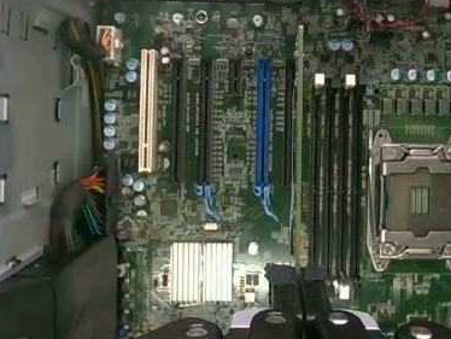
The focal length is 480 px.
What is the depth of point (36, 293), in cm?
21.9
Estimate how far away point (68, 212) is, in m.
0.273
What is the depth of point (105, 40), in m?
0.317
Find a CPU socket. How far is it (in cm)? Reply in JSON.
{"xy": [420, 208], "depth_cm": 34.5}
